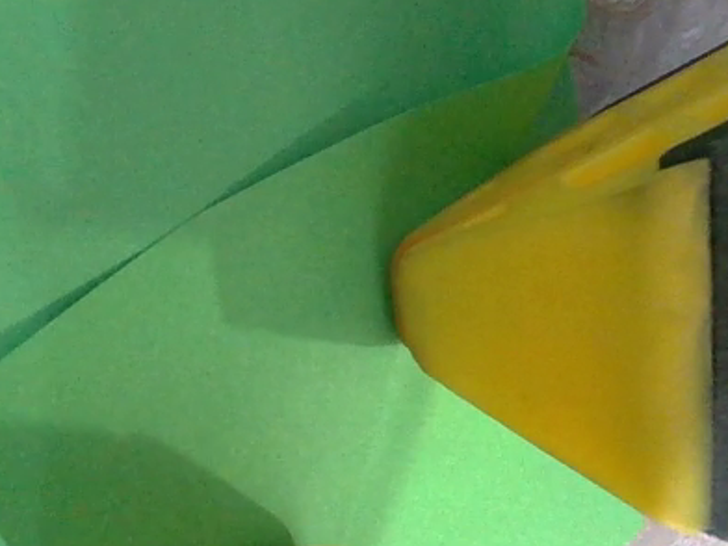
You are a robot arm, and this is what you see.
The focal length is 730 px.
shallower of the spot at (665, 480) and the spot at (584, 485) - the spot at (665, 480)
depth reading for the spot at (104, 233) - 0.069 m
the spot at (340, 537) depth value - 0.093 m
